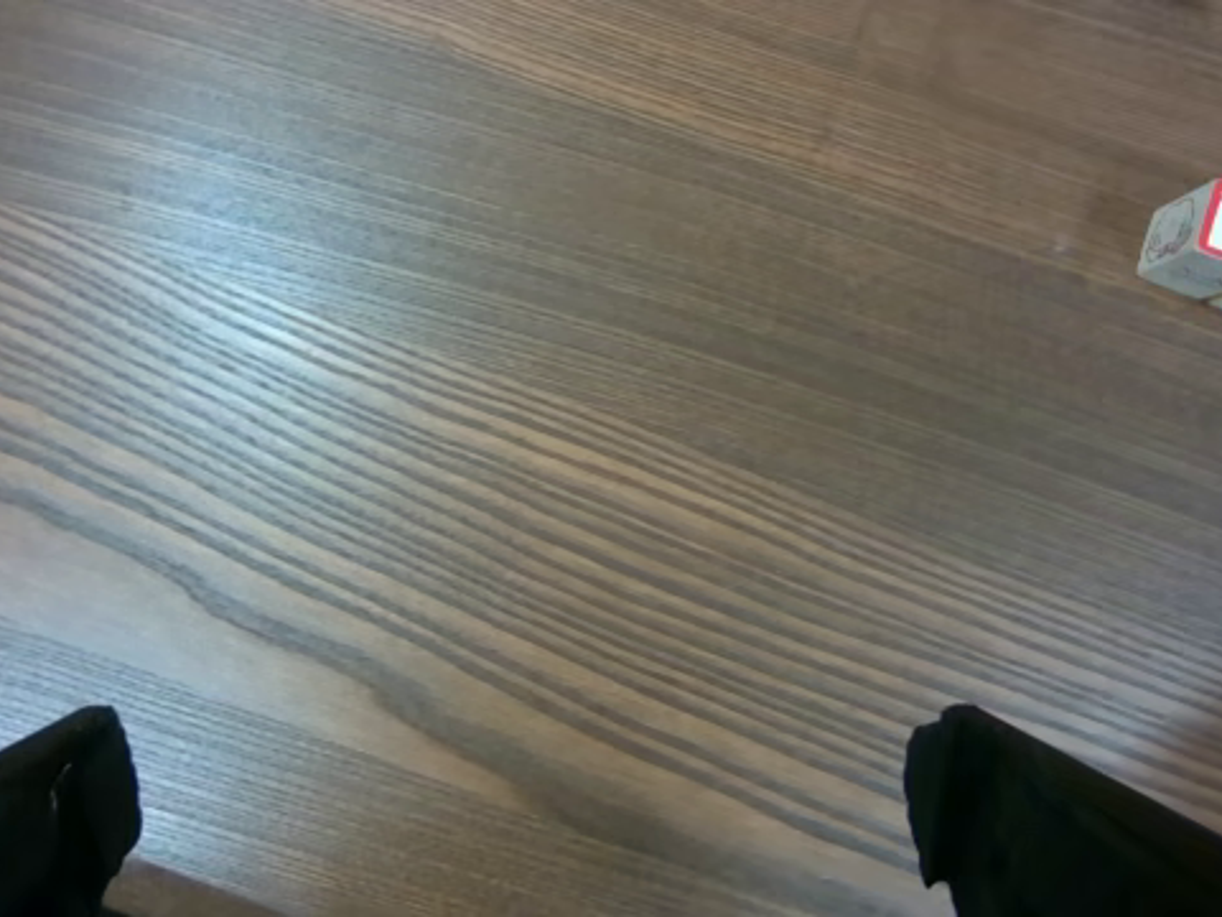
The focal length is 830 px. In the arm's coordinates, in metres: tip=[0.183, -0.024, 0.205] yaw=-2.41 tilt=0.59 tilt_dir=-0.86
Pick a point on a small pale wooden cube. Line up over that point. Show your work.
Small pale wooden cube: at (1213, 240)
Spot straight below the gripper: (525, 626)
Error right in the picture ≈ 0.249 m
Error up in the picture ≈ 0.142 m
Picture right, in the arm's axes = (cos(yaw), sin(yaw)) = (cos(-2.41), sin(-2.41)) = (-0.744, -0.668)
Picture up, in the arm's axes = (-sin(yaw), cos(yaw)) = (0.668, -0.744)
Move = error right × picture right + error up × picture up = 0.249 × (-0.744, -0.668) + 0.142 × (0.668, -0.744) = (-0.090, -0.272) m
Target = tip + move = (0.183, -0.024) + (-0.090, -0.272) = (0.093, -0.296) m
Distance to move = √((-0.090)² + (-0.272)²) = 0.287 m
Lined up already (within 0.02 m)? 0.287 ≥ 0.02, so no
